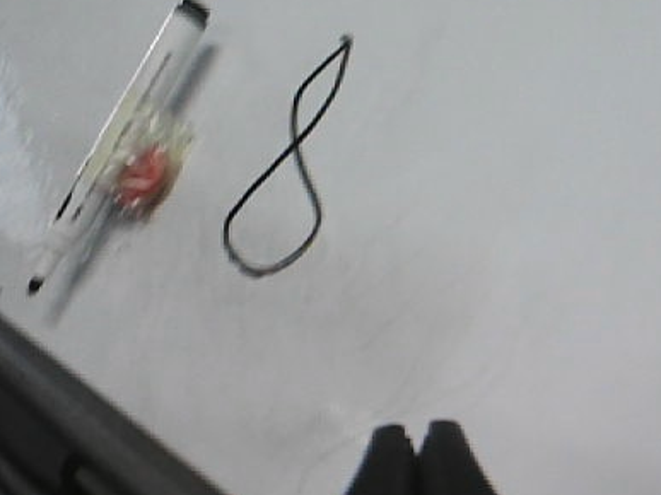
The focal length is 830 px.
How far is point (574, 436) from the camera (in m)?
0.233
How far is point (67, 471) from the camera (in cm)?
41.8
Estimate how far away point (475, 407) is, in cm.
25.1
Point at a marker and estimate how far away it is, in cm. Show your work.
Position in the image: (116, 144)
Opposite edges: (32, 292), (199, 4)
Apparent span = sqrt((199 - 32)^2 + (292 - 4)^2) = 333 px
Actual span: about 15.2 cm
Depth = focal length * actual span / apparent span = 830 * 15.2 / 333 = 37.9 cm
